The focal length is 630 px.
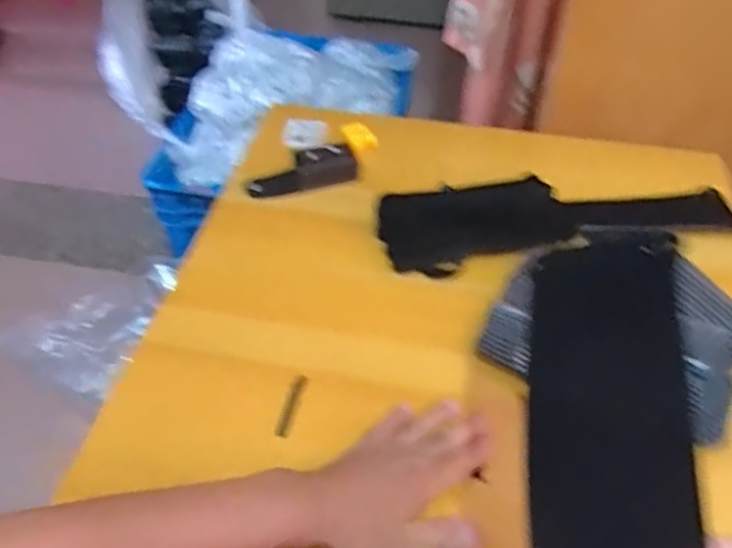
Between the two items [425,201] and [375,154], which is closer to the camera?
[425,201]

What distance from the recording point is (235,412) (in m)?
0.543

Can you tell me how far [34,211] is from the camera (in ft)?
4.917

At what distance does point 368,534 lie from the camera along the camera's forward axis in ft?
1.384

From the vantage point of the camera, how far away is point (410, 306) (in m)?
0.637

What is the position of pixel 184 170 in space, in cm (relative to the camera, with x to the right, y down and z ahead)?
(-32.3, -18.5, 111.9)

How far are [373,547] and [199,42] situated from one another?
1519mm

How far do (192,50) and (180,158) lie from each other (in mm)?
653

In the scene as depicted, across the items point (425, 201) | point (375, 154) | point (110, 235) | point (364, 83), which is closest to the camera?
point (425, 201)

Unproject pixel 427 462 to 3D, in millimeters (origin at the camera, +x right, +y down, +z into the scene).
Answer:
(46, 140, 465)

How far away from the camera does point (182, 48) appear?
65.52 inches

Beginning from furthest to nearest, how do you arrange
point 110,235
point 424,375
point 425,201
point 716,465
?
point 110,235, point 425,201, point 424,375, point 716,465

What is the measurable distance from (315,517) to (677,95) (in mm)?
773

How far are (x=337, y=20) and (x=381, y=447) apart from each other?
179.0 centimetres

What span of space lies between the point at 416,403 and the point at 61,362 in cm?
72.0

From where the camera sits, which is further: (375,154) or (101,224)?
(101,224)

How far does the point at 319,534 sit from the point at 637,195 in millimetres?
537

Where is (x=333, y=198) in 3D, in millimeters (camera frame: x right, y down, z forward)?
(-37, -87, 727)

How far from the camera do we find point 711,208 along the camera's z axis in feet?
2.437

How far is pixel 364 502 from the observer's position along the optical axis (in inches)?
16.65

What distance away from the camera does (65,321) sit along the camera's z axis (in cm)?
103.5

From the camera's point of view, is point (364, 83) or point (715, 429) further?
point (364, 83)

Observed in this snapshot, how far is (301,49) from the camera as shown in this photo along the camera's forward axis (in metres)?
1.122
